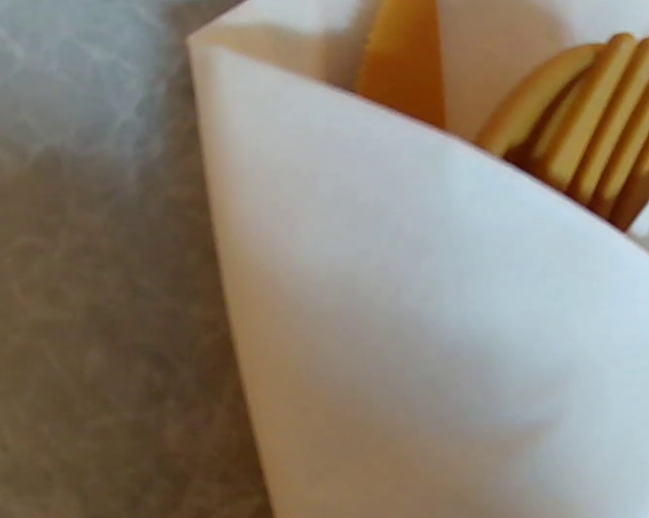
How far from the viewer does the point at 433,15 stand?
0.072 meters

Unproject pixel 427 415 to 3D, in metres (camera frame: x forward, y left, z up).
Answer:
(0.066, -0.010, -0.016)

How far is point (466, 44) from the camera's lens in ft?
0.252

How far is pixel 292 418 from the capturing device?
63mm

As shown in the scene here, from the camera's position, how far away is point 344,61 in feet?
0.233

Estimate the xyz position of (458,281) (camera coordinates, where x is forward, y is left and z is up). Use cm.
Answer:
(6.5, -1.3, -0.2)

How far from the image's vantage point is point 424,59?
7.2 centimetres

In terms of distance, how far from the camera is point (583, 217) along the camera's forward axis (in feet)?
0.226

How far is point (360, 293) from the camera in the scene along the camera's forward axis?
0.063 meters

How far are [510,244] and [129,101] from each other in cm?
4.2

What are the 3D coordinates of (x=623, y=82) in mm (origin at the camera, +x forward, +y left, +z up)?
(74, -36, 23)

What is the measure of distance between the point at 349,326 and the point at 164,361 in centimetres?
2.0

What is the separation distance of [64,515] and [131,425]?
0.013m

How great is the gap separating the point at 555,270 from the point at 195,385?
41mm

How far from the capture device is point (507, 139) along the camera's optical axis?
0.236 feet

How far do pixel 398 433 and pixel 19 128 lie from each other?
5.0 centimetres

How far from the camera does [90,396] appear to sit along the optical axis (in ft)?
0.211

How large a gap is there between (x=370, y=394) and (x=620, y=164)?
41 mm
